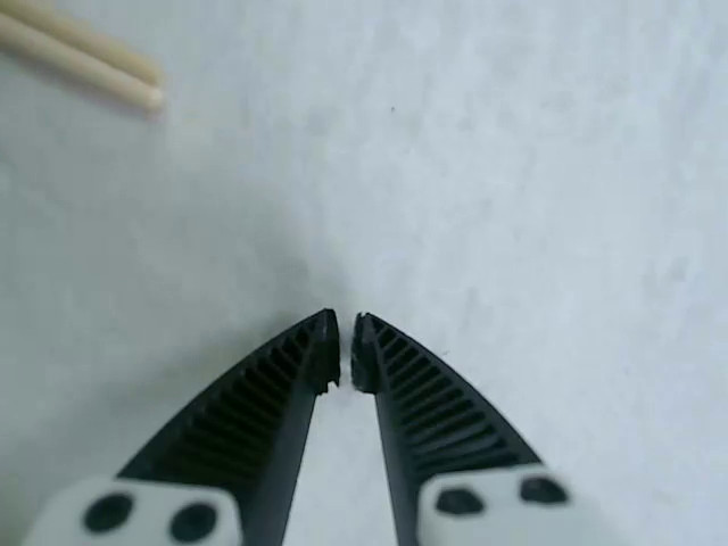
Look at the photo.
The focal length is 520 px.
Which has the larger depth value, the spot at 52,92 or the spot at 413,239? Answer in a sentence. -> The spot at 413,239 is the farther one.
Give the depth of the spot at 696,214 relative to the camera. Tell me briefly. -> Roughly 18.2 centimeters.
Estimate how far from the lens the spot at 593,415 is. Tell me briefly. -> About 18.1 centimeters from the camera.
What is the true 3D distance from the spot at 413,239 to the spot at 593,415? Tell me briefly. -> Just about 9.3 centimeters.
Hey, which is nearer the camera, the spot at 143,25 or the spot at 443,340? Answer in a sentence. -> The spot at 143,25 is closer to the camera.
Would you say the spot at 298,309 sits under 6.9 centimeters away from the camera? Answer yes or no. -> No
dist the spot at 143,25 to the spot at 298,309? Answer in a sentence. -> That's roughly 8.2 centimeters.
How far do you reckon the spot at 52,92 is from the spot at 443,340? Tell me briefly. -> Roughly 12.3 centimeters in a straight line.
